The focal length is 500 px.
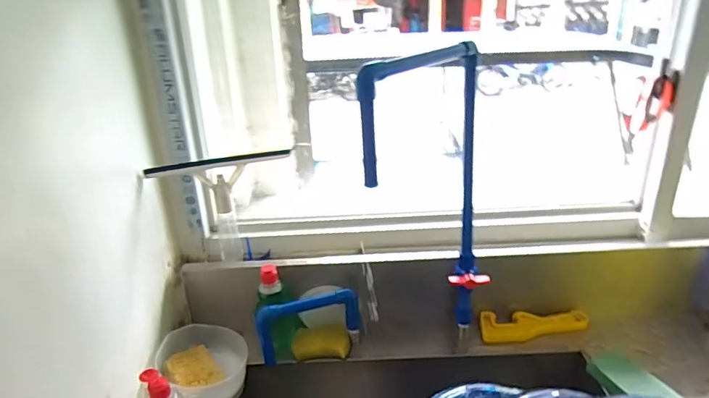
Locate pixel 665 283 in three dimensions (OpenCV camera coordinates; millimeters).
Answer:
(575, 156, 920)

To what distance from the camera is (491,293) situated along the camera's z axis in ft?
3.05

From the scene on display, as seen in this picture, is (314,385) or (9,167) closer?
(9,167)

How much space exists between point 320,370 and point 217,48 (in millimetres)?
938

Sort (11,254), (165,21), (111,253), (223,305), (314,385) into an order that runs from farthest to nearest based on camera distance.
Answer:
(314,385)
(223,305)
(165,21)
(111,253)
(11,254)

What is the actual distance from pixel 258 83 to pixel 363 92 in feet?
2.20

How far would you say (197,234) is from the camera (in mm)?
948

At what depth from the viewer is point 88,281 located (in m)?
0.61

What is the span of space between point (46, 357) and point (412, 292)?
2.099 feet

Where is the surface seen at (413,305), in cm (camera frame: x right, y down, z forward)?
(11.7, 21.1, 98.2)

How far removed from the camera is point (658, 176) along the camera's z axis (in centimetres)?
89.2

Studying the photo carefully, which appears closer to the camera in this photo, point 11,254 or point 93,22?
point 11,254

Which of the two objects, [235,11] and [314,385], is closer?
[235,11]

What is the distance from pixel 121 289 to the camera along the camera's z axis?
2.314 feet

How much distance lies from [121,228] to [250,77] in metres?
0.56

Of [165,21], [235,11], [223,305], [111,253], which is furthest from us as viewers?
[235,11]

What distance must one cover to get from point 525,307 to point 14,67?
0.85m

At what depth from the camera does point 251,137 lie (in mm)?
1202

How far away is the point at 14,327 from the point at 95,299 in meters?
0.15

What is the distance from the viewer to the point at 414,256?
0.91 metres

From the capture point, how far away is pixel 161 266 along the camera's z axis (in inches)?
34.04

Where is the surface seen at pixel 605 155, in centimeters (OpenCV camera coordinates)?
(77.7, -13.6, 153.9)

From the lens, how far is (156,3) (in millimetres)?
783
